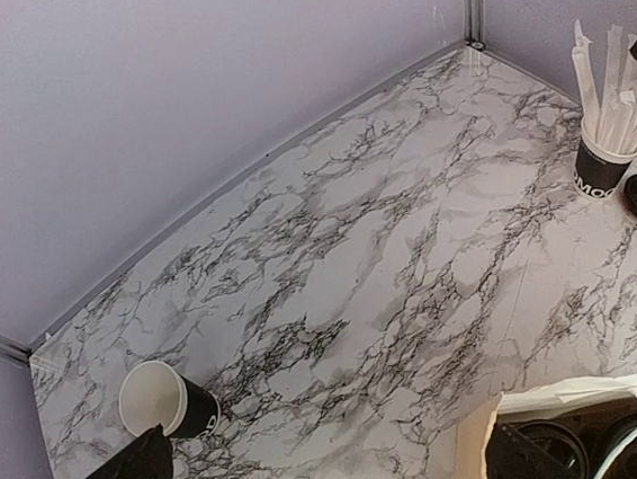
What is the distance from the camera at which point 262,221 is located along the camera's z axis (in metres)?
0.58

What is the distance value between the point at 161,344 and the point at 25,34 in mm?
470

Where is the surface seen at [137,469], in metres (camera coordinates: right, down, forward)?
(-0.044, 0.054, 0.073)

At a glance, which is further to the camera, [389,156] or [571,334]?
[389,156]

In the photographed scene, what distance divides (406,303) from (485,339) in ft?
0.35

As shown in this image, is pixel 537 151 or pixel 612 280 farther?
pixel 537 151

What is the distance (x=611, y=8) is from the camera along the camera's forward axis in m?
0.42

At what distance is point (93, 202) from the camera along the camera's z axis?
538mm

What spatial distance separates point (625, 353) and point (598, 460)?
20.5cm

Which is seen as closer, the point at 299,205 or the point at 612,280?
the point at 612,280

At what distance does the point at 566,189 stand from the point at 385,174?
275 millimetres

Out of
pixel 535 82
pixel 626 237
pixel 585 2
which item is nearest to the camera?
pixel 626 237

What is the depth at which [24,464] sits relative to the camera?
433mm

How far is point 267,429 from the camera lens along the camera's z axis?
0.41 m

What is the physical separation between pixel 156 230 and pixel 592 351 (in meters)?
0.69

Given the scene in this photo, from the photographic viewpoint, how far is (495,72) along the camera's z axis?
0.63 m

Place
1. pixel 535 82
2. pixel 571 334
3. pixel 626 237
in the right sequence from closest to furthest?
pixel 571 334, pixel 626 237, pixel 535 82

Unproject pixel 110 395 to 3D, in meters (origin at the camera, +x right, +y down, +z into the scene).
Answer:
(-0.319, 0.233, 0.488)

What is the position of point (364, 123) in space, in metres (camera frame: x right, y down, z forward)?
(0.079, -0.202, 0.640)

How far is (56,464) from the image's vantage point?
44.3cm

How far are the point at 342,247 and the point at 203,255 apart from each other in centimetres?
22.3

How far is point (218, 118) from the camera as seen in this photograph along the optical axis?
0.58 metres

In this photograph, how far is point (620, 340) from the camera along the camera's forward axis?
340 millimetres
